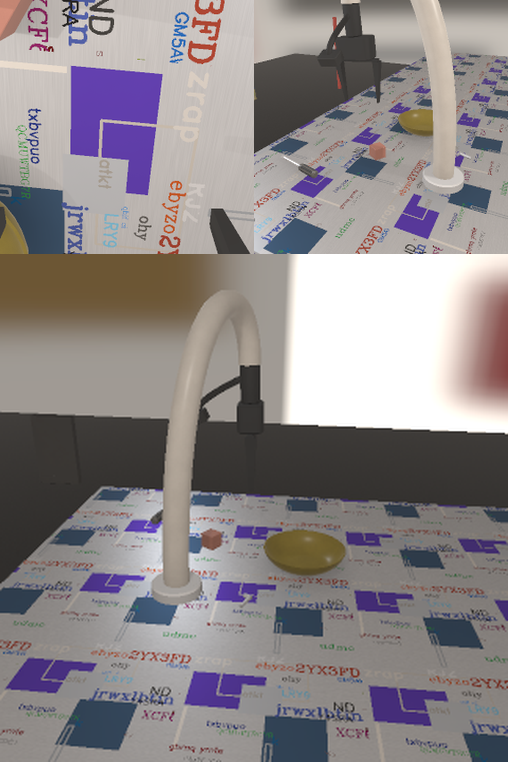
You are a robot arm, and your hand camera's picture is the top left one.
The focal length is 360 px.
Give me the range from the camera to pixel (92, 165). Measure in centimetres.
28.3cm
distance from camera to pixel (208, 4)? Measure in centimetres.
22.5cm
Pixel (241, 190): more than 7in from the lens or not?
yep
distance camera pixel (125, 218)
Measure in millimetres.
304mm
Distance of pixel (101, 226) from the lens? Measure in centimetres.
31.0cm
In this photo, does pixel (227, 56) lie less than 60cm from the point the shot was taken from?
yep
